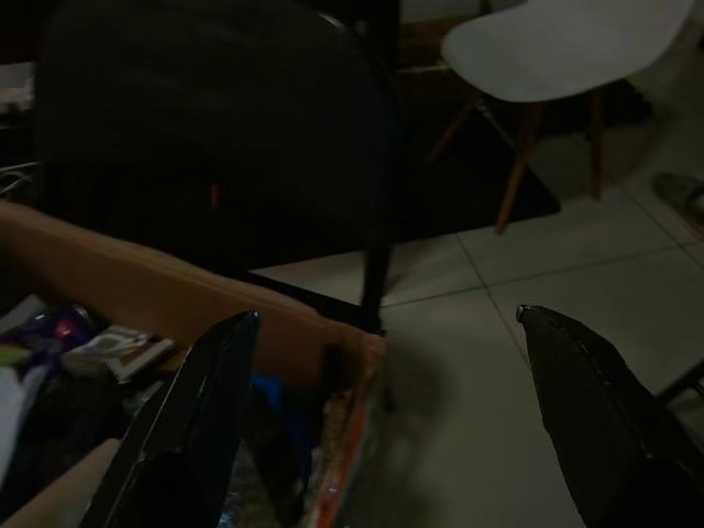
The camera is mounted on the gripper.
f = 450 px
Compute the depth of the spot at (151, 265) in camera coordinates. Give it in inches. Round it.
That's 15in.

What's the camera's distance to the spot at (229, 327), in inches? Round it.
Close to 4in.

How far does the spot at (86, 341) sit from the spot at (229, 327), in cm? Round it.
Around 40cm.

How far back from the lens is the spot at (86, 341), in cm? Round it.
Maybe 42cm.

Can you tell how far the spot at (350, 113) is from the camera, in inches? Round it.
I'd estimate 15in.

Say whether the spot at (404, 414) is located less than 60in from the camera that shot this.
Yes

